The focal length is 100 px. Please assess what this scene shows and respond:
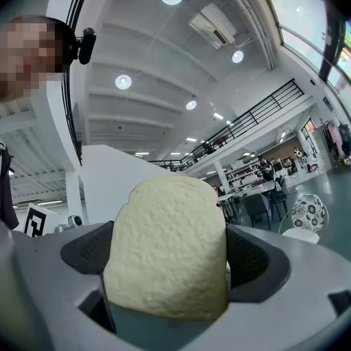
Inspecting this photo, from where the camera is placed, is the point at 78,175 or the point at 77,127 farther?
the point at 77,127

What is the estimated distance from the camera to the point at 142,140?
7.34 metres

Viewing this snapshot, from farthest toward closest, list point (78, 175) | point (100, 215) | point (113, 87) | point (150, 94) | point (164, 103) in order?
point (164, 103)
point (150, 94)
point (113, 87)
point (100, 215)
point (78, 175)

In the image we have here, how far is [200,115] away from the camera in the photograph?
5909 mm

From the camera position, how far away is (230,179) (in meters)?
5.00

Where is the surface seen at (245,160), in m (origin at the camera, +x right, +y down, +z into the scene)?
(4.938, -1.064, 6.569)

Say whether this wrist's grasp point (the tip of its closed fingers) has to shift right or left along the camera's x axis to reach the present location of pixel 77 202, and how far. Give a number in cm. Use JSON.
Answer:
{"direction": "left", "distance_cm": 201.4}

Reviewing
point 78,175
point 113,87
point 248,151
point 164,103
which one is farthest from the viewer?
point 248,151

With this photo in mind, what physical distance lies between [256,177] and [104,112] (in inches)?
318.19

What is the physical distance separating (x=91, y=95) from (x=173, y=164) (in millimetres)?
6184

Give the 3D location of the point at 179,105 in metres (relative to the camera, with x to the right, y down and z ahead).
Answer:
(0.295, -4.306, 5.717)

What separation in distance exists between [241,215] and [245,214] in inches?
4.37

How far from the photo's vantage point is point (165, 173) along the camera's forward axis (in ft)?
13.71

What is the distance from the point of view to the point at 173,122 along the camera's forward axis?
6933 mm

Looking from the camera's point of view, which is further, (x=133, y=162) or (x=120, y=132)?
(x=120, y=132)

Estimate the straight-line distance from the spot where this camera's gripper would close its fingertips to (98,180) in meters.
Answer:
3.41

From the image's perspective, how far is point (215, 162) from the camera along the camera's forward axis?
5.34 m

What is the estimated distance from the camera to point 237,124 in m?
4.37

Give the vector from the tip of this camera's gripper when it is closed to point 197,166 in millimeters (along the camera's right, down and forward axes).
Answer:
(1333, -613, 6145)

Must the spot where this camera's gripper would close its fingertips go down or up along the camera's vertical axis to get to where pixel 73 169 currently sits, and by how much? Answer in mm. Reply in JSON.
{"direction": "up", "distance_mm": 179}

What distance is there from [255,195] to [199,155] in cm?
524.8

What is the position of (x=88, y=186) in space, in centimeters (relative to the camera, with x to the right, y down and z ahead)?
(-253.5, 31.8, 242.0)

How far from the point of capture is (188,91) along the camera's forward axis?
15.076 feet

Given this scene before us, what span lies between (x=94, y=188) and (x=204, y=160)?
17.442 feet

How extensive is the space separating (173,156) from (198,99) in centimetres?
570.3

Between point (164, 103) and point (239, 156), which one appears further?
point (239, 156)

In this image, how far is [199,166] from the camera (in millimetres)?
6155
